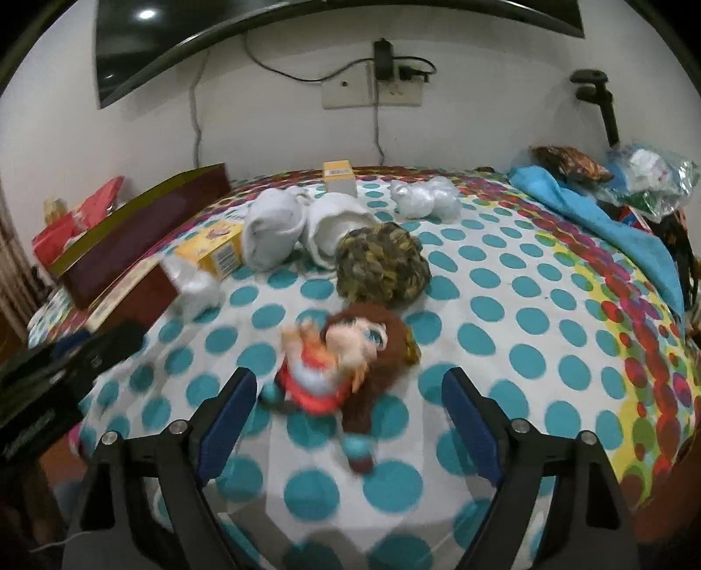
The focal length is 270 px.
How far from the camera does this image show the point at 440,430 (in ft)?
0.347

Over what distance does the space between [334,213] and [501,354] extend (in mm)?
142

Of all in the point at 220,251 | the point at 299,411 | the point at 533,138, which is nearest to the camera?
the point at 299,411

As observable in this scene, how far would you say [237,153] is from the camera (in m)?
0.463

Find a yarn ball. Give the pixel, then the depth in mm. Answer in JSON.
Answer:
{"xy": [381, 263], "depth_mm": 135}

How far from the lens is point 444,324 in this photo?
0.505 ft

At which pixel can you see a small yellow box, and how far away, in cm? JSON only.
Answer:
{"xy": [338, 176], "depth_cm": 23.8}

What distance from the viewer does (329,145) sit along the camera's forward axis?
43.9 cm

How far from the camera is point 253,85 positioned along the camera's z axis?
0.365m

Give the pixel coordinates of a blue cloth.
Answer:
(605, 219)

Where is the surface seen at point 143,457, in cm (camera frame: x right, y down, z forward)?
(-6.1, 4.7, 5.2)

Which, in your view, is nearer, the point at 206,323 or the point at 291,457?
the point at 291,457

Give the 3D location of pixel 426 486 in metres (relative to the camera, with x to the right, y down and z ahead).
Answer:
(0.031, 0.077, 0.087)

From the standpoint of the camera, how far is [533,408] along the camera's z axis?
0.103m

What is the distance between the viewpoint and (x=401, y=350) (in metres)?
0.107

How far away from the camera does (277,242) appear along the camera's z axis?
188 millimetres

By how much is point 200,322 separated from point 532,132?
0.574m

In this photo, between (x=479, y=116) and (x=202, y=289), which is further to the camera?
(x=479, y=116)

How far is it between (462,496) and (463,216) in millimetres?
258

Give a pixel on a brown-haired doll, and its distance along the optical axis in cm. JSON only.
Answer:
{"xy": [351, 355], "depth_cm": 9.3}

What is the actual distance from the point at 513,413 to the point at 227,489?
0.138 m
